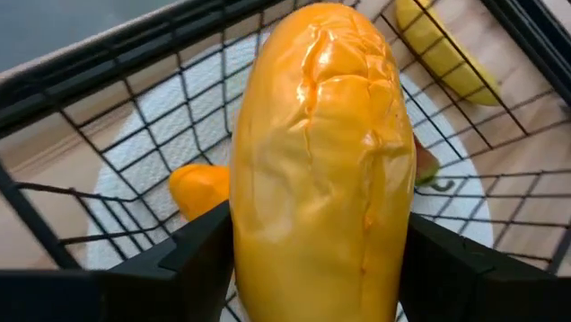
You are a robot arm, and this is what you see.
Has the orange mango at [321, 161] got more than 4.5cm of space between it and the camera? Yes.
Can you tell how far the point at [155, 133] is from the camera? 23cm.
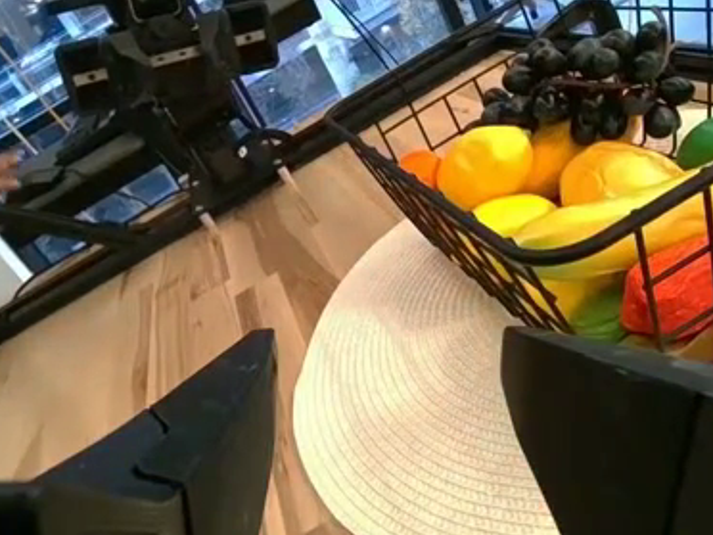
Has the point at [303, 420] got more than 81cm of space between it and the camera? No.
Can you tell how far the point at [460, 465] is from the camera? 30cm.
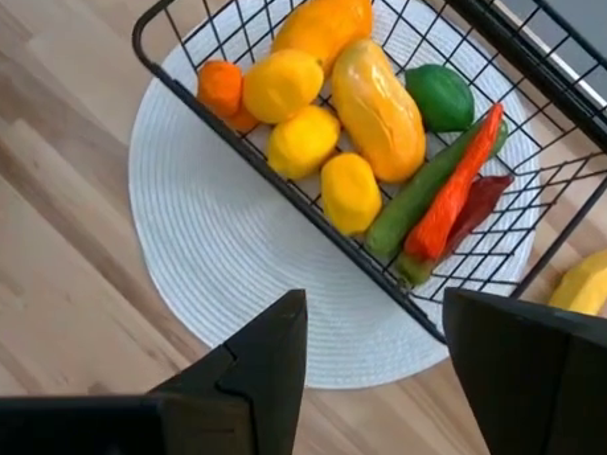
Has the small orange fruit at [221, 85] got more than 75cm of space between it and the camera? No.
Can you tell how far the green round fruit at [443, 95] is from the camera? 35cm.
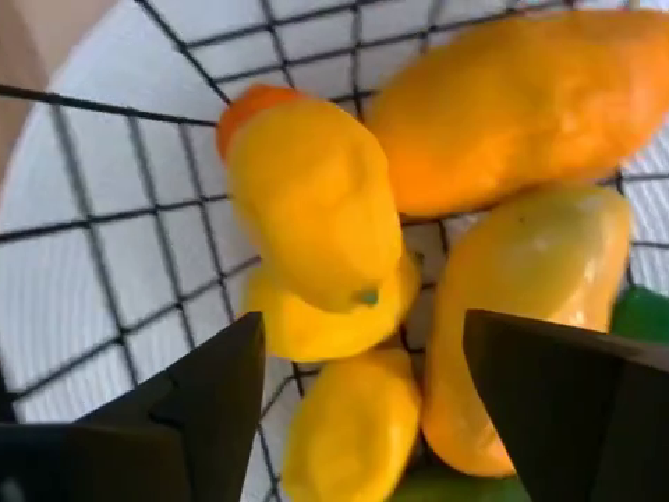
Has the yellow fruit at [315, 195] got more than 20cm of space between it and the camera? No.
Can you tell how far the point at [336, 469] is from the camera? 16cm.
